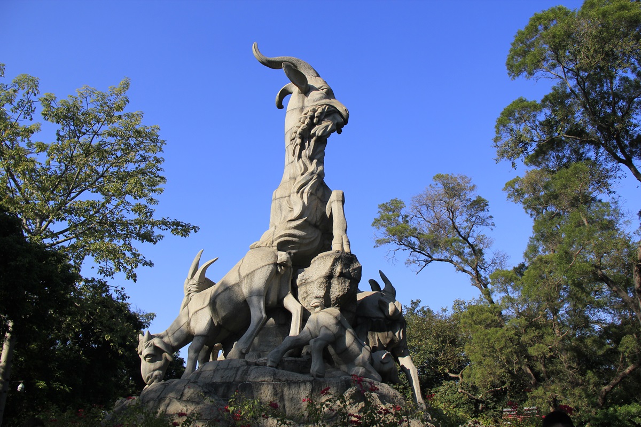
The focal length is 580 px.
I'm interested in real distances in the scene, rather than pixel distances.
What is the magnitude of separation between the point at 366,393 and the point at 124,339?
12051 millimetres

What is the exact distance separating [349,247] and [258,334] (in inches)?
61.8

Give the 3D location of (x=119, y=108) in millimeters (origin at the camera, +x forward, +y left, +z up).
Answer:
(16125, 5595, 2935)

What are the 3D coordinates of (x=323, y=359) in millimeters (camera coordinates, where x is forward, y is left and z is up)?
(6688, -40, -1686)

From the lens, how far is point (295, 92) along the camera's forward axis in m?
8.83

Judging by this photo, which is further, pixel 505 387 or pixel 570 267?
pixel 505 387

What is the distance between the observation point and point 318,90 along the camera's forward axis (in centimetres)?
871

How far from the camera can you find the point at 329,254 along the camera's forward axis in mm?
6980

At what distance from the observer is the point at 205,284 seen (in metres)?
7.81

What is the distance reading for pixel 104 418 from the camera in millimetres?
6094

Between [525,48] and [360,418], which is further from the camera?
[525,48]

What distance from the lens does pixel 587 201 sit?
59.9ft

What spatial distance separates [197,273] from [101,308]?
759 centimetres

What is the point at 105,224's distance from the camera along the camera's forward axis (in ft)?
49.9

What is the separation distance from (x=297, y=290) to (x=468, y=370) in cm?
1352

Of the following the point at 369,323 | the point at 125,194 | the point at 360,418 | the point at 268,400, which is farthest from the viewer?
the point at 125,194

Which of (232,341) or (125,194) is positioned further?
(125,194)

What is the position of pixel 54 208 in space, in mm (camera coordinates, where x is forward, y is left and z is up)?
(14320, 6579, 125)

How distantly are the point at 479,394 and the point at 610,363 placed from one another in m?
4.27

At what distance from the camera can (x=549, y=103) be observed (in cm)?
1827

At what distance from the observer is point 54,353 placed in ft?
56.3

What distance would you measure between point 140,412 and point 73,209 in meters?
10.7

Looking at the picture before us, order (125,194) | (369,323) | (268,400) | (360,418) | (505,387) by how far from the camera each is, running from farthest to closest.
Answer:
(505,387) > (125,194) > (369,323) > (268,400) > (360,418)
